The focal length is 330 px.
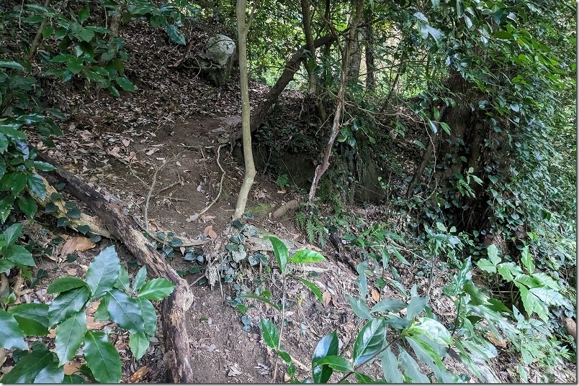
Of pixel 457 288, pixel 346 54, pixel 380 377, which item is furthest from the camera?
pixel 346 54

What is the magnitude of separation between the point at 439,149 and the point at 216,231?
3.80 m

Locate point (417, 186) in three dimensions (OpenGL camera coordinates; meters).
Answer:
(2.06, 0.10, -5.25)

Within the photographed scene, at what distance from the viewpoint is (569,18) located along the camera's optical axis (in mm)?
4449

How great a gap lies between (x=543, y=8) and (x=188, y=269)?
16.4 ft

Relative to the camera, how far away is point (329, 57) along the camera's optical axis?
3.69 metres

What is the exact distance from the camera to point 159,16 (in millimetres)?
1842

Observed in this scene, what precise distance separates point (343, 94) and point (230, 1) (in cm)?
339

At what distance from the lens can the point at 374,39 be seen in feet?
13.7

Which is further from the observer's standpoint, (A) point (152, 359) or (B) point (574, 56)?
(B) point (574, 56)

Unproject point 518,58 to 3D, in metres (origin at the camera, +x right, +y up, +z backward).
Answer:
(1.66, 0.97, -2.35)

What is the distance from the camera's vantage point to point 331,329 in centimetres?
294

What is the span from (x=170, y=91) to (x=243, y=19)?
3.23m

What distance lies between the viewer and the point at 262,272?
3.04 m

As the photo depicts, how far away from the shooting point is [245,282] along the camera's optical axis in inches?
115

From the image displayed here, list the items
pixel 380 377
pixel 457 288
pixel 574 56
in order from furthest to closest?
pixel 574 56 → pixel 380 377 → pixel 457 288

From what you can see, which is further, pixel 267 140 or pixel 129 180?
pixel 267 140

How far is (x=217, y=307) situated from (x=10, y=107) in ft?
7.31

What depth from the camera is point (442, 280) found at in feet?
13.6

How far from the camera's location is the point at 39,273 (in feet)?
7.84

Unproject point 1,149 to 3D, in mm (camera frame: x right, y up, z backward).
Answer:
(-1307, 199, -1477)

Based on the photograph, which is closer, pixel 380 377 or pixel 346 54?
pixel 380 377

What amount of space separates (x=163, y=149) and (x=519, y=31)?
3.90 metres
